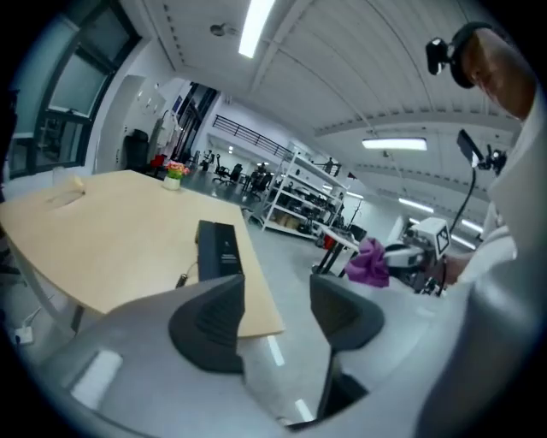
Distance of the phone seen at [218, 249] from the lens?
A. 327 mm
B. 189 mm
A
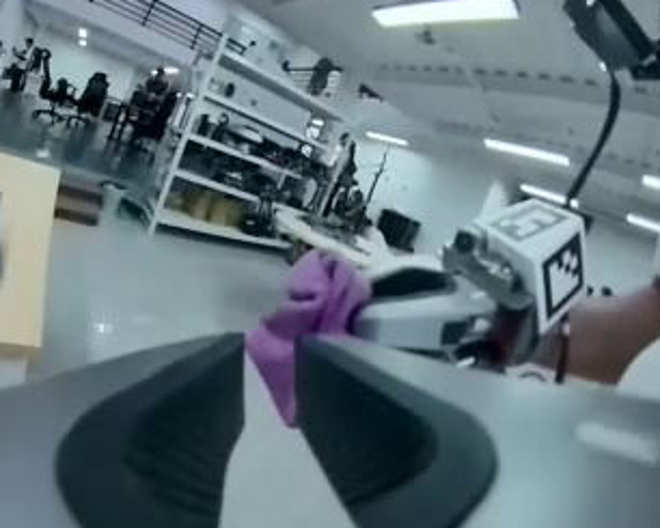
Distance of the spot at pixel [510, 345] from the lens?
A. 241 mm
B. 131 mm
A
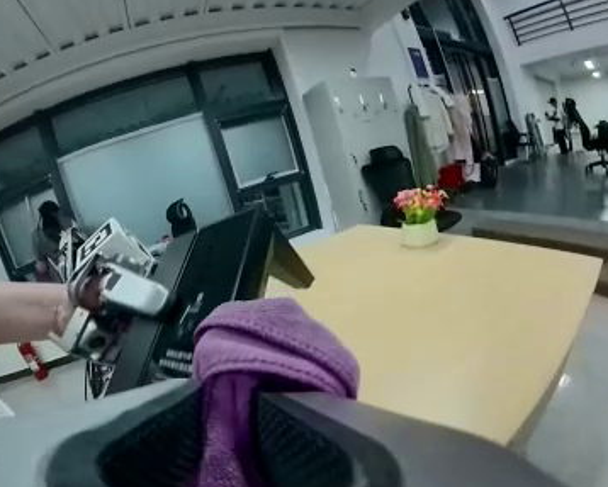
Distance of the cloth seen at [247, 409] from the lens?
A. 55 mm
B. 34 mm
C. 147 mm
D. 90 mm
D
